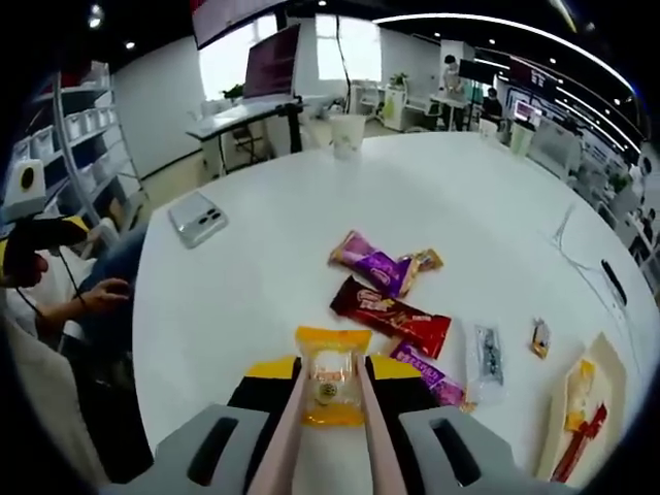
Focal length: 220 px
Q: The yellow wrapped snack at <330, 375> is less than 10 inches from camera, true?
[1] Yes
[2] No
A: 1
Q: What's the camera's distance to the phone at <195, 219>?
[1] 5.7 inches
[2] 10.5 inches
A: 2
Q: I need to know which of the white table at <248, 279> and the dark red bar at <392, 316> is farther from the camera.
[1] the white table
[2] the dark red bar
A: 1
